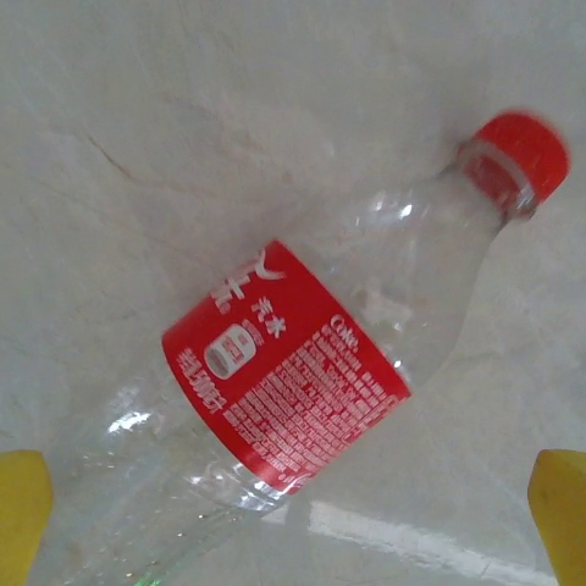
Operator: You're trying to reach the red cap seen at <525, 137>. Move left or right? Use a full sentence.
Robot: The side of the gripper that the red cap seen at <525, 137> is on is the right.
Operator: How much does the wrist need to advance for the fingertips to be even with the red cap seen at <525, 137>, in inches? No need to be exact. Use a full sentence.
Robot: Depth-wise, along the approach, the red cap seen at <525, 137> lies in front of the fingers by 3 inches.
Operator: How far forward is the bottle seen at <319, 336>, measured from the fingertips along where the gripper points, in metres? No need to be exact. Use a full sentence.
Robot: The approach depth from the fingertips to the bottle seen at <319, 336> is about 0.03 metres.
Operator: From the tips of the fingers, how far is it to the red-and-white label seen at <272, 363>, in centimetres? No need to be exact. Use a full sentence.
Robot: The Euclidean distance from the gripper fingertips to the red-and-white label seen at <272, 363> is 3 centimetres.
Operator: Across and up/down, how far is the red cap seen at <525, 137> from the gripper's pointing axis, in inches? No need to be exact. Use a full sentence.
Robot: Aligning the claw with the red cap seen at <525, 137> in the tool frame takes 3 inches to the right and 2 inches up.
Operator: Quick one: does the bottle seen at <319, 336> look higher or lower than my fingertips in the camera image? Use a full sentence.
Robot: The bottle seen at <319, 336> is higher in the camera image.
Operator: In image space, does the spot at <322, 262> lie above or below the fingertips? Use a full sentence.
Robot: In the photo, the spot at <322, 262> is above the fingertips.
